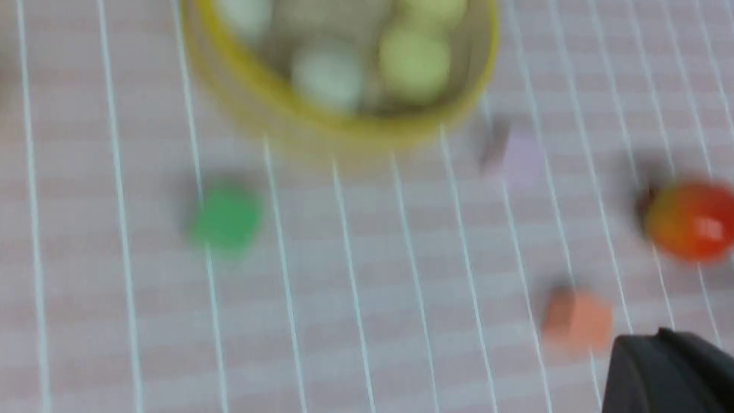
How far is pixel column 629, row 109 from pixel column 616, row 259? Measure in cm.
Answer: They're about 14.7 cm apart.
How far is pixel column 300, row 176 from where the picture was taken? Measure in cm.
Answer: About 49.1 cm.
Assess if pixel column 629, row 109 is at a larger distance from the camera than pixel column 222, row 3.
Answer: Yes.
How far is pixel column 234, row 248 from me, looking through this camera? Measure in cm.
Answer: Close to 43.8 cm.
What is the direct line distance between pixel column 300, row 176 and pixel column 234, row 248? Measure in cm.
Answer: Around 8.1 cm, point to point.
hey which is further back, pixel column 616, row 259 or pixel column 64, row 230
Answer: It's pixel column 616, row 259.
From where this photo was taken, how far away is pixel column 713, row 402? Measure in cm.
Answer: Approximately 9.3 cm.
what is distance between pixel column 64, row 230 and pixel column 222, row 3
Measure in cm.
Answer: 17.8 cm or so.
